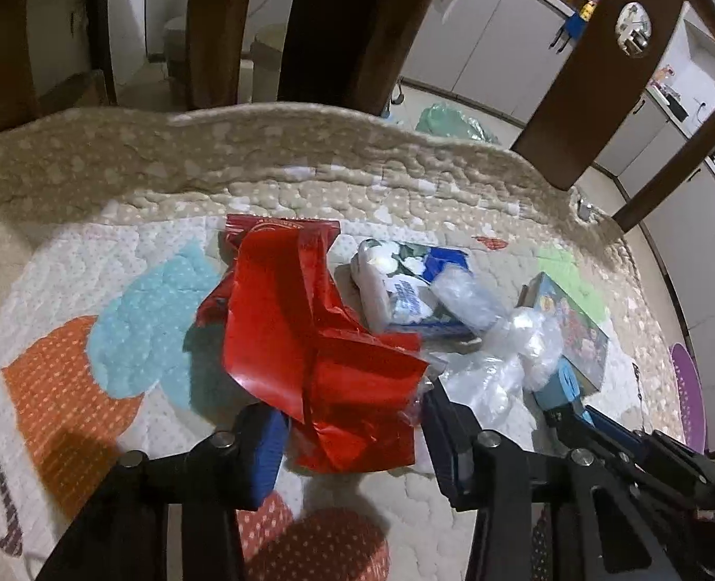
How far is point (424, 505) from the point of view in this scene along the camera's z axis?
0.129 meters

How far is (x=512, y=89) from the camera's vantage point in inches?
49.16

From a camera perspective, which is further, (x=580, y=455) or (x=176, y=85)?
(x=176, y=85)

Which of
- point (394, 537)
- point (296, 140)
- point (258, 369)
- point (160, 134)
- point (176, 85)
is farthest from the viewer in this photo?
point (176, 85)

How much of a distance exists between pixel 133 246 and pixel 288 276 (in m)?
0.131

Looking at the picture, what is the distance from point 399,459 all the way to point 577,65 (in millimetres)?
277

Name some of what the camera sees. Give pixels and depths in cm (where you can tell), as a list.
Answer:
- blue-white tissue pack [411,292]: 15.0 cm
- crumpled red foil wrapper [317,360]: 9.9 cm
- quilted mat [71,312]

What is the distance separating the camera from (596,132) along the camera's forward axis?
19.9 cm

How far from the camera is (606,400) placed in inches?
7.61

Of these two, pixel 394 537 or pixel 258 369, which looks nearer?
pixel 258 369

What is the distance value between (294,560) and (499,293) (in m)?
0.206

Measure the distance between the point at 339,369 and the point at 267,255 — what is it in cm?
4.2

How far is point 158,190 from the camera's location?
17.4 cm

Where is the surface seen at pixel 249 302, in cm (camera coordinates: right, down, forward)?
(-3.5, 0.4, 9.9)

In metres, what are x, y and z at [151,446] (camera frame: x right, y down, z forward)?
(-0.092, 0.069, 0.110)

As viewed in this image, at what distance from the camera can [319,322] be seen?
9.9 centimetres

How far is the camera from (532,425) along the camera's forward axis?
0.547ft

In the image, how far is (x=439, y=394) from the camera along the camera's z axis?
0.099 m
